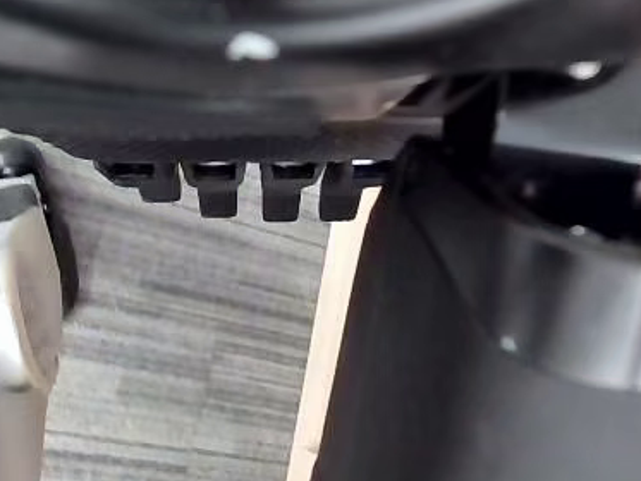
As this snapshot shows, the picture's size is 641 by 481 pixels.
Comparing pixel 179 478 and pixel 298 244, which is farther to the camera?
pixel 298 244

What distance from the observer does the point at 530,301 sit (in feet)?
0.155

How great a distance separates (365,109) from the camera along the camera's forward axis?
68 mm

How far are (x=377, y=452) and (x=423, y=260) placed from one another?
0.88 inches

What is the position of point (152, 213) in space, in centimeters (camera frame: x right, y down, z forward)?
(-19.8, -3.0, 58.7)

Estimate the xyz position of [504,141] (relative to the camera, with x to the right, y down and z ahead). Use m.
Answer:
(0.020, -0.011, 0.058)

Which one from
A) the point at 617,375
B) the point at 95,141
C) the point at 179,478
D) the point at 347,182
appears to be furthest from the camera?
the point at 179,478

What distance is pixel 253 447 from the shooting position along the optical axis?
24.24 inches

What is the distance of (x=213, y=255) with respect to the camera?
617 millimetres

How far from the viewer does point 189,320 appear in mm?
595

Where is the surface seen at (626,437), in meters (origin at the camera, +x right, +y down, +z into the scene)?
(0.026, 0.017, 0.048)

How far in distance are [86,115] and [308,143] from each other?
3.9 cm

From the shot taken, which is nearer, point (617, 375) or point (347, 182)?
point (617, 375)

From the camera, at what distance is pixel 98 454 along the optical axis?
538 millimetres

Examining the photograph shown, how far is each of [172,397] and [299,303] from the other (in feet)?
0.630

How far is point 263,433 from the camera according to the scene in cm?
62.3

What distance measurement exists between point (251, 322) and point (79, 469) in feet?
0.798

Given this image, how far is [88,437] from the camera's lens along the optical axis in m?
0.534

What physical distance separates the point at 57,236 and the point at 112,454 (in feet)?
0.802

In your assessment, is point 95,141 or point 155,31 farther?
point 95,141

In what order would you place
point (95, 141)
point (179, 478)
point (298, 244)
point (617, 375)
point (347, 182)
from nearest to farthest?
1. point (617, 375)
2. point (95, 141)
3. point (347, 182)
4. point (179, 478)
5. point (298, 244)

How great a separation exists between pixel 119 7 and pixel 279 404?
2.068 ft

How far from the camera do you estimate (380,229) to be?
2.61 inches
